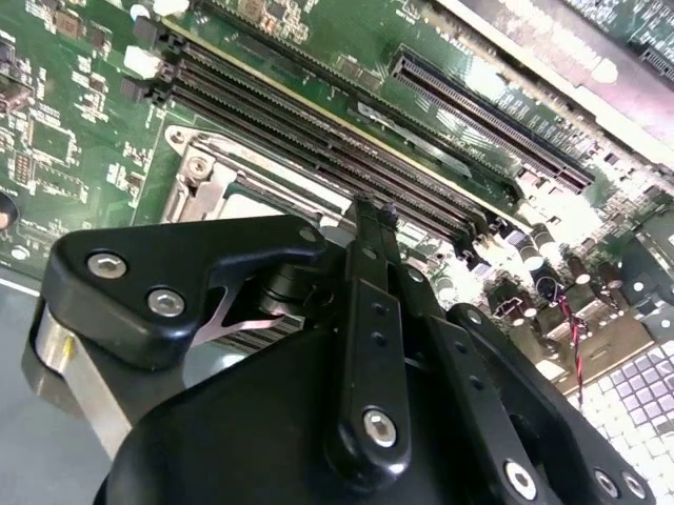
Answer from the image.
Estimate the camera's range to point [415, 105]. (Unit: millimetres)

153

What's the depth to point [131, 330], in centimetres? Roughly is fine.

7

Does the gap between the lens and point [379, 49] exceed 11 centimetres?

yes

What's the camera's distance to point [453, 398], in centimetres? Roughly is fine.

8

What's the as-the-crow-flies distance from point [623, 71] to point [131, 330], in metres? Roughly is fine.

0.10

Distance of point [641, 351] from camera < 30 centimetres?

yes

